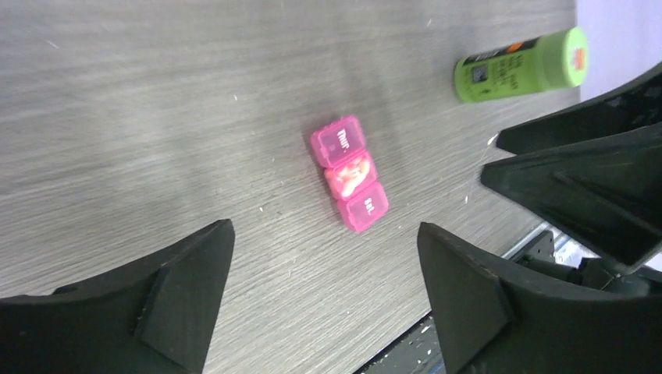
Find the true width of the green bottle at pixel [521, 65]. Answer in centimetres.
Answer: Approximately 4.7 cm
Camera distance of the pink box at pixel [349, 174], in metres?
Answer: Approximately 0.258 m
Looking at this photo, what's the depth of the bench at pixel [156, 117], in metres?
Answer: Approximately 0.200 m
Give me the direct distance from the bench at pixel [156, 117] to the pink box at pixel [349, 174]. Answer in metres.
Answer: Approximately 0.136 m
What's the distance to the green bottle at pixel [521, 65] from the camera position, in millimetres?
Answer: Approximately 298 mm
